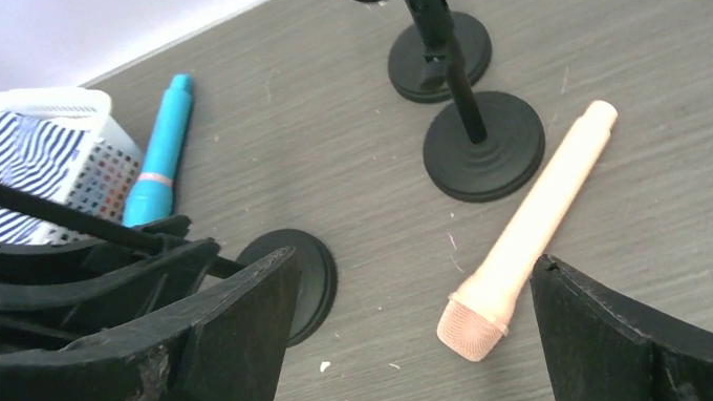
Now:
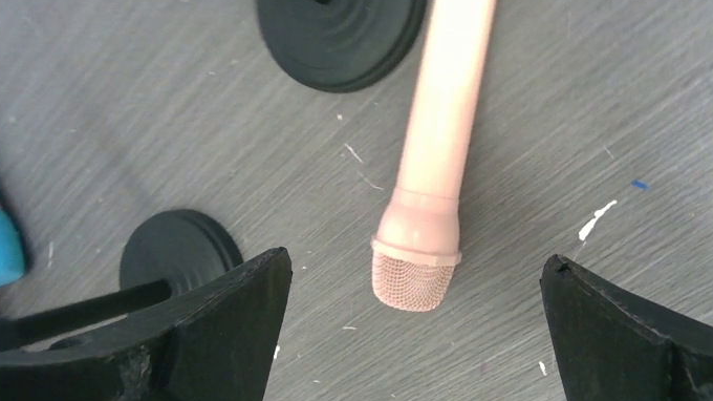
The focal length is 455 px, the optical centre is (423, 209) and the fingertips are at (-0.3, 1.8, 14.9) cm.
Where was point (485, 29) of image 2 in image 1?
[575, 191]
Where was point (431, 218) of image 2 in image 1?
[500, 292]
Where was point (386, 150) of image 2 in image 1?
[477, 247]
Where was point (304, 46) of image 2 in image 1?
[449, 162]
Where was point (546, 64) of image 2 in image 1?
[606, 229]
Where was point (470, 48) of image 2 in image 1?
[561, 198]
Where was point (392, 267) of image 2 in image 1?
[461, 313]
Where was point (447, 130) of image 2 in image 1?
[530, 241]
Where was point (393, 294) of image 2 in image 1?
[454, 332]
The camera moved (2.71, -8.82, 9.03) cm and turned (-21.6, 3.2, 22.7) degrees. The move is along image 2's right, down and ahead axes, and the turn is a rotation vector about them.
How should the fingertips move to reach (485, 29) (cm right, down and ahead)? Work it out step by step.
Same point in image 1: (575, 191)
Lens distortion: small
With the camera's turn undone = (575, 191) rotated by (21.6, -3.2, -22.7) degrees = (507, -47)
Parallax in y = -47 - 29 = -76 px
Pixels from centre = -47 - 209 = -256 px
Depth = (focal length * move down - pixels from centre * move ahead) / parallax = (455 * (-8.82) - (-256) * 9.03) / (-76) = (-4013.1 - (-2311.68)) / (-76) = -1701.42 / (-76) = 22.4 cm
Right of the camera = (x - centre x) * depth / focal length = (485 - 423) * 22.4 / 455 = 3.1 cm
Down from the camera = (y - centre y) * depth / focal length = (29 - 209) * 22.4 / 455 = -8.9 cm
Offset = (right, down, depth) - fingertips = (3.1, -8.9, 22.4) - (-0.3, 1.8, 14.9) = (3.4, -10.7, 7.5) cm
Between the fingers? no
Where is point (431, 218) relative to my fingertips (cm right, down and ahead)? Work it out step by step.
Same point in image 1: (500, 292)
Lens distortion: small
With the camera's turn undone = (500, 292) rotated by (21.6, -3.2, -22.7) degrees = (467, 91)
Parallax in y = 91 - 218 = -127 px
Pixels from centre = 91 - 209 = -118 px
Depth = (focal length * move down - pixels from centre * move ahead) / parallax = (455 * (-8.82) - (-118) * 9.03) / (-127) = (-4013.1 - (-1065.54)) / (-127) = -2947.56 / (-127) = 23.2 cm
Right of the camera = (x - centre x) * depth / focal length = (431 - 423) * 23.2 / 455 = 0.4 cm
Down from the camera = (y - centre y) * depth / focal length = (218 - 209) * 23.2 / 455 = 0.5 cm
Offset = (right, down, depth) - fingertips = (0.4, 0.5, 23.2) - (-0.3, 1.8, 14.9) = (0.7, -1.3, 8.3) cm
Between the fingers? no
